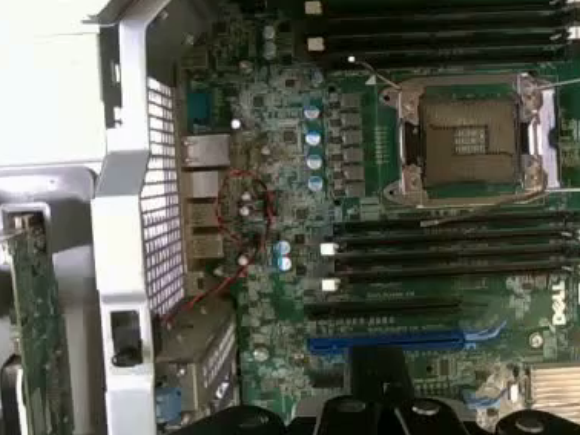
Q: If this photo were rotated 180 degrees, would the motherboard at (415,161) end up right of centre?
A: no
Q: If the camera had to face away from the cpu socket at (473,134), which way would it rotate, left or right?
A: left
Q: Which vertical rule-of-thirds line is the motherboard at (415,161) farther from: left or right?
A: left
